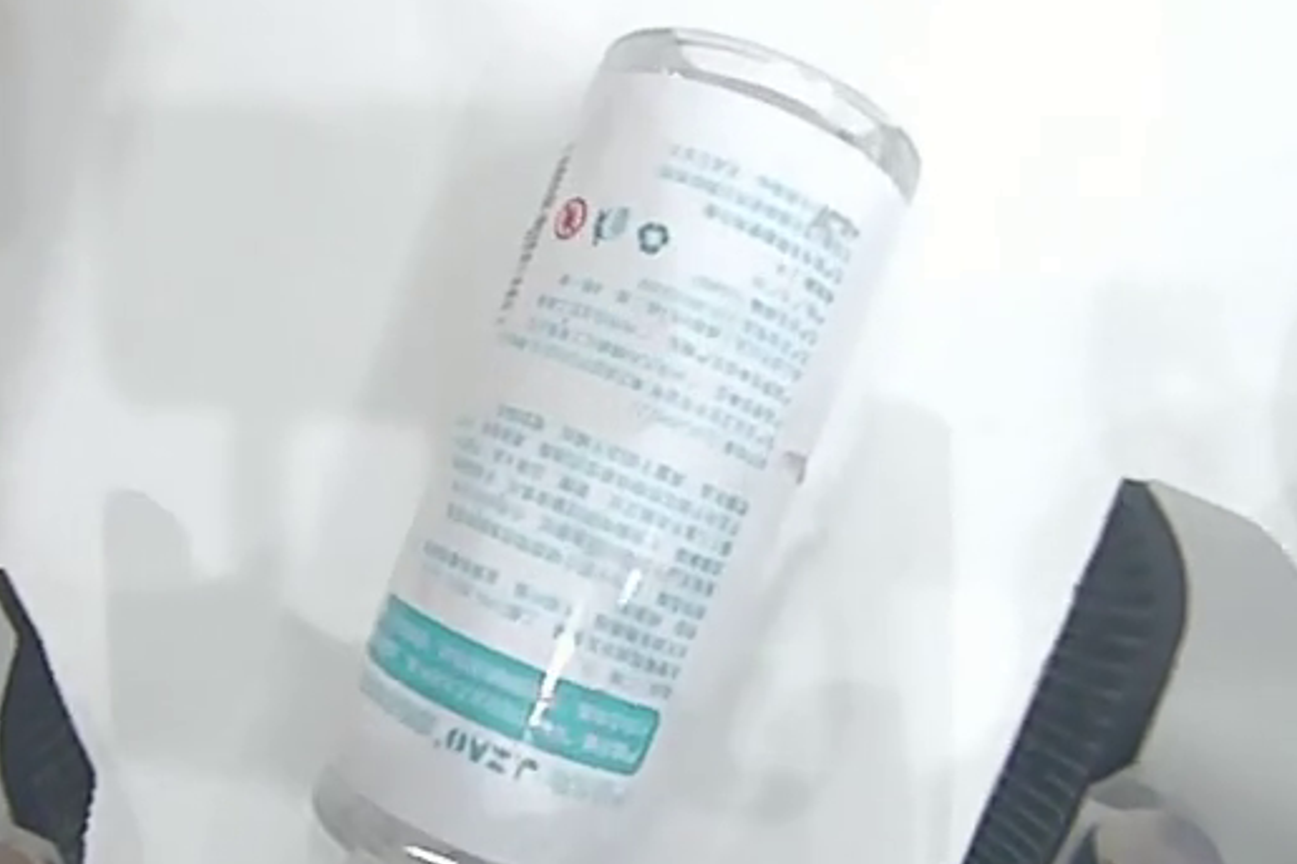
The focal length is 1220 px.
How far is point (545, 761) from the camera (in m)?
0.132
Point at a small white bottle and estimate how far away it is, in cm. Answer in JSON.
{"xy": [588, 557], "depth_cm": 13.1}
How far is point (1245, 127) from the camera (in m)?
0.165
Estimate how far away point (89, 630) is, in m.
0.168
